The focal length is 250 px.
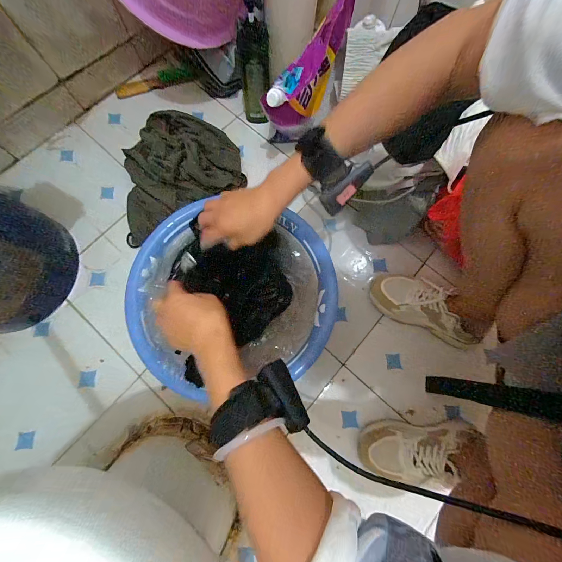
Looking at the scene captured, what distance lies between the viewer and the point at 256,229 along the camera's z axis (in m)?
0.32

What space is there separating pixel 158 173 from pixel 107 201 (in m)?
0.19

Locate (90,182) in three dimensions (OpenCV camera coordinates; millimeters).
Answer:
(-468, -242, 620)

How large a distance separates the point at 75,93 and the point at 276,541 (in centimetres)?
92.1

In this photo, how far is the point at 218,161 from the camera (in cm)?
58.9

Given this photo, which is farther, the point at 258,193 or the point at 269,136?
the point at 269,136

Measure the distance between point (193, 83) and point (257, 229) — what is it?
599 millimetres

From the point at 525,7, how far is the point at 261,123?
593 millimetres

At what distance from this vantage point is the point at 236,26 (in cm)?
49.8

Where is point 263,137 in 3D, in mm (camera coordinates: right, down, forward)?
(-44, -373, 656)

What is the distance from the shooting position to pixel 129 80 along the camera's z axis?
2.119ft

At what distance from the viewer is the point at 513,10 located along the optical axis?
0.551 feet

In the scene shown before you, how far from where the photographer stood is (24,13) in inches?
18.60

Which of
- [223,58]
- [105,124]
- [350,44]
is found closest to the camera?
[350,44]

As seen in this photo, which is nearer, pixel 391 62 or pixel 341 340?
pixel 391 62

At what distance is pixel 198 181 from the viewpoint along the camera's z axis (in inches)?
20.61

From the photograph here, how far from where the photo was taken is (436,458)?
423mm

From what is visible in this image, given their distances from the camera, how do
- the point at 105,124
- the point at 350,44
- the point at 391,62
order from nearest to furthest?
the point at 391,62 < the point at 350,44 < the point at 105,124

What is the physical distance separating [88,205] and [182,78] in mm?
401

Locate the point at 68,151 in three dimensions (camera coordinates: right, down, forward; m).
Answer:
(-0.534, -0.326, 0.636)

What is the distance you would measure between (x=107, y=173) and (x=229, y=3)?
17.55 inches

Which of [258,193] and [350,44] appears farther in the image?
[350,44]

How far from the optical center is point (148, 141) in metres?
0.55
